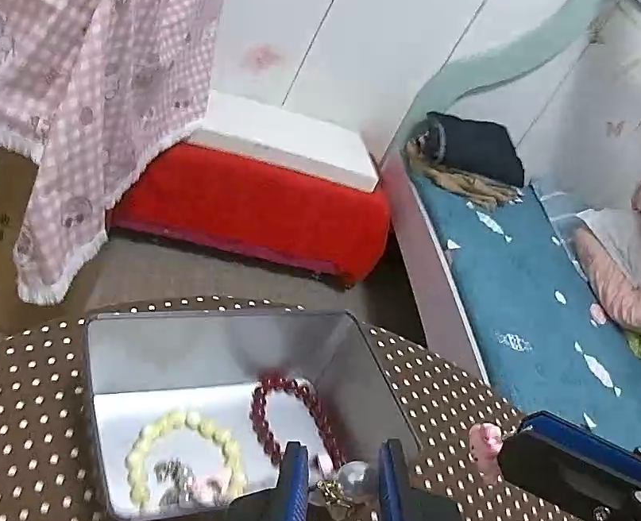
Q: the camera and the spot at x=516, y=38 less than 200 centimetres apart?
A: yep
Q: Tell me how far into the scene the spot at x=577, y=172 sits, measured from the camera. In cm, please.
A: From the viewpoint of this photo, the spot at x=577, y=172 is 168.1 centimetres away.
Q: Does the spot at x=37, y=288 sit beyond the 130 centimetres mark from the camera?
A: nope
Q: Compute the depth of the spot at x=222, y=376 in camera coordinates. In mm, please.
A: In camera coordinates, the spot at x=222, y=376 has a depth of 269 millimetres.
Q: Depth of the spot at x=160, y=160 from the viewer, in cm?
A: From the viewpoint of this photo, the spot at x=160, y=160 is 118.3 centimetres away.
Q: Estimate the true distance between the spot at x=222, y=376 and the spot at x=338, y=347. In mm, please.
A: The distance separating the spot at x=222, y=376 and the spot at x=338, y=347 is roughly 68 millimetres.
